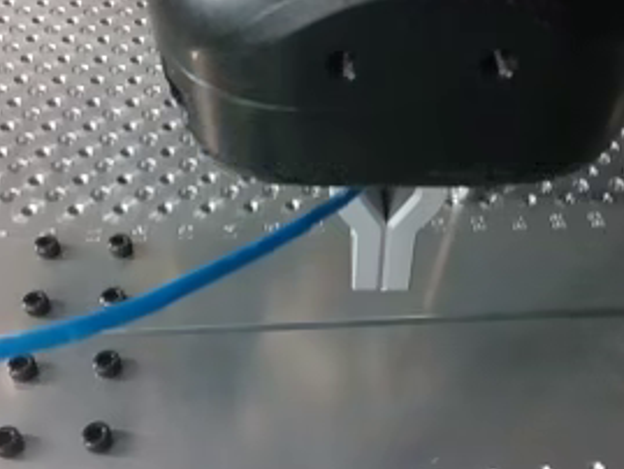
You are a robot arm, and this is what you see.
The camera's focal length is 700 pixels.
[request] Estimate the camera's range to the spot at (63, 24). Measure in centimetres.
[reply] 43
[request] please estimate depth for the spot at (103, 351)
Measure in centimetres.
[reply] 27
[request] What's the camera depth reading for the spot at (421, 237)? Measure in centimetres.
[reply] 33
[request] So how far is the spot at (335, 451) from the spot at (421, 237)? Measure in centimetres.
[reply] 12
[request] closer one? the spot at (608, 179) / the spot at (335, 451)
[reply] spot at (335, 451)
[request] Tell me how far into the scene the spot at (56, 333) sits, measured from the camera. Measure in centimetres.
[reply] 28
